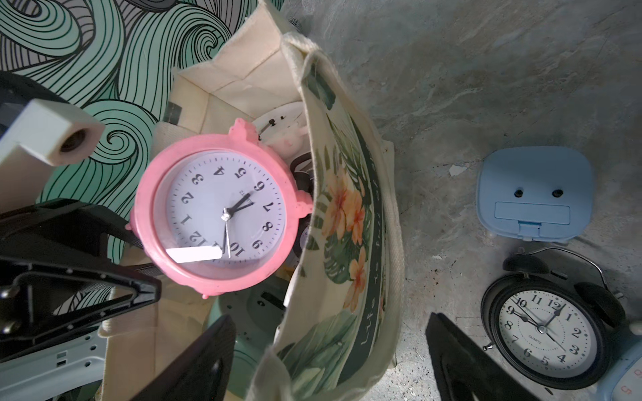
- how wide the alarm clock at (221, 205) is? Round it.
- 10 cm
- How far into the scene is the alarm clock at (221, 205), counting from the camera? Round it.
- 16 cm
